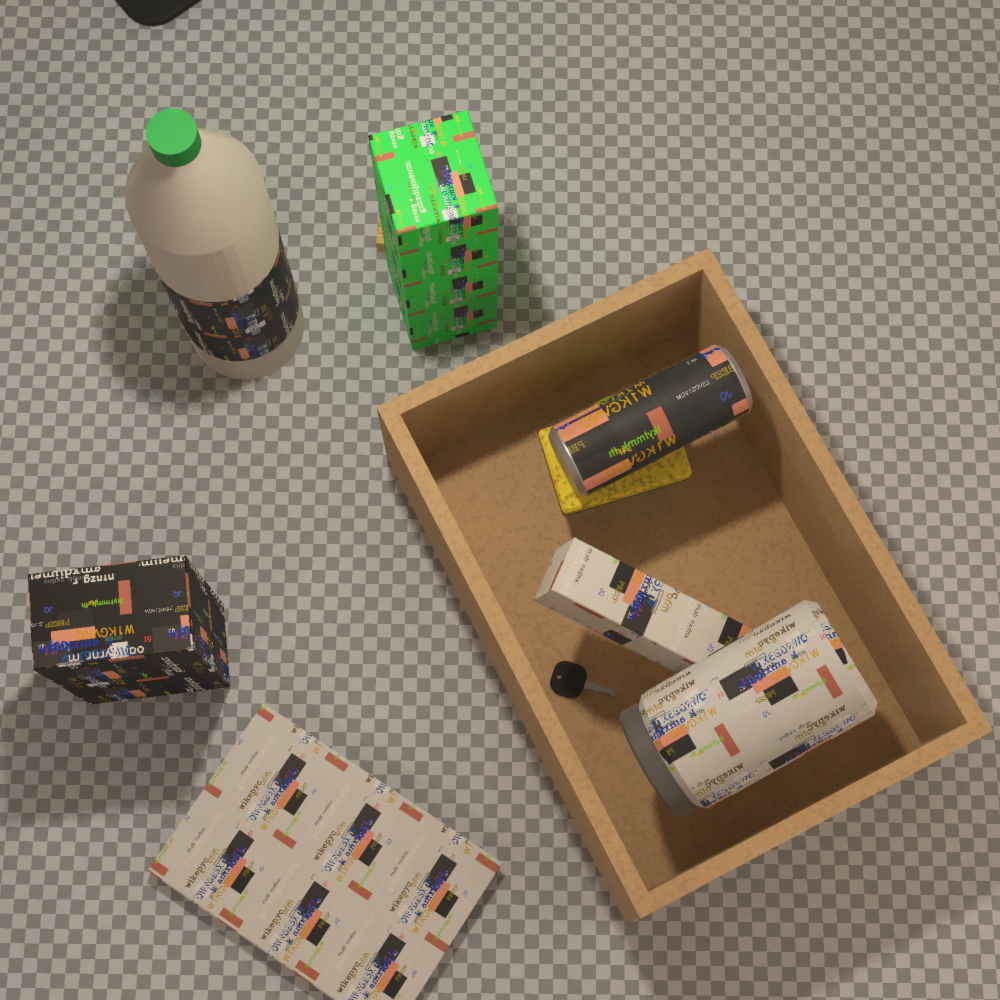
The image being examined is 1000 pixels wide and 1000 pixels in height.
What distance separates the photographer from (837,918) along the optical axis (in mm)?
1143

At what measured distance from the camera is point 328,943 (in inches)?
44.19

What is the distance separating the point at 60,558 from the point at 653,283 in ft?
1.572

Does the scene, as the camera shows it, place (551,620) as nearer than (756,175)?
Yes

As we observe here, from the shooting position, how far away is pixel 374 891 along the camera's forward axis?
1132mm

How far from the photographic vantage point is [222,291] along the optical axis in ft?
3.542

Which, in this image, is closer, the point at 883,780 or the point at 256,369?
the point at 883,780

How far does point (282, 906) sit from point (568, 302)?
1.634ft

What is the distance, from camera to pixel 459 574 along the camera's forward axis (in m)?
1.107

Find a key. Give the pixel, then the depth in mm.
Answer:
[574, 681], 1178 mm

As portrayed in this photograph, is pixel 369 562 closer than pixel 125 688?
No

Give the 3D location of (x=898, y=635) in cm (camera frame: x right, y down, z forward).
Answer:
(27.1, 9.2, 110.9)

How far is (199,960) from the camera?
113.2 centimetres

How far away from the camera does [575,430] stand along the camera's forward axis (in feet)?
3.591

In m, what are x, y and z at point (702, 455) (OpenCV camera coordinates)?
(0.152, -0.034, 1.228)

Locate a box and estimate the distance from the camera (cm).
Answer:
(128,630), 103.4 cm

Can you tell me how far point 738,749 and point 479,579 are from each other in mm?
202

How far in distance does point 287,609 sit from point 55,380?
25.5 cm

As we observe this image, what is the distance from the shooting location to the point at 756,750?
1.023 meters
